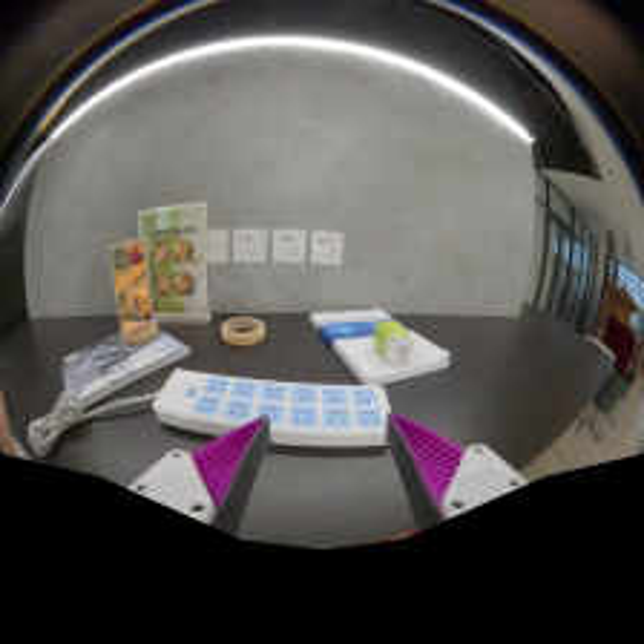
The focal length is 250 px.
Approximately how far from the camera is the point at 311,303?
715 millimetres

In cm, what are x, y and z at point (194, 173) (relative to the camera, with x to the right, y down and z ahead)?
(-33.9, -39.0, 51.4)

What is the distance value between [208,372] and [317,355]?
21.9 centimetres

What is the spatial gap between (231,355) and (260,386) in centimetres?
17.0

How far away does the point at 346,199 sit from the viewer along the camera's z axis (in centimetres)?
62.2

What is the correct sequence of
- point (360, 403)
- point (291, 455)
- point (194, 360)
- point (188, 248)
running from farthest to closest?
point (188, 248)
point (194, 360)
point (360, 403)
point (291, 455)

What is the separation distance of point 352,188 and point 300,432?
0.604 metres

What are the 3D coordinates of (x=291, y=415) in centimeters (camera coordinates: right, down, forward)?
(-3.8, 11.7, 29.8)

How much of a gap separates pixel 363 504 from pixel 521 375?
0.504 metres

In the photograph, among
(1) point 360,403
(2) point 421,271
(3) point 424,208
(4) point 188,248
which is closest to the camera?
(1) point 360,403

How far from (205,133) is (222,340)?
56.0cm

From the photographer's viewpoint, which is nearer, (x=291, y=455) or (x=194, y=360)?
(x=291, y=455)

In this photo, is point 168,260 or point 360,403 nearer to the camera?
point 360,403

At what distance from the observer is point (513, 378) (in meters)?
0.441

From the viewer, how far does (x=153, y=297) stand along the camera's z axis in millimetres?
575

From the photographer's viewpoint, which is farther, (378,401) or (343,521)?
(378,401)

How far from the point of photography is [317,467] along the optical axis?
0.850 ft

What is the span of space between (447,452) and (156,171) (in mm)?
804

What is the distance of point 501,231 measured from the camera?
0.742 metres

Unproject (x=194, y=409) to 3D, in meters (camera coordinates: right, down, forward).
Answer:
(-0.165, 0.114, 0.280)

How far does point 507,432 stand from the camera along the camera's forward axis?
0.290m

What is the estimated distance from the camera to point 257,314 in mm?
690

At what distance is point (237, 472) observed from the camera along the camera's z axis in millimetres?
91
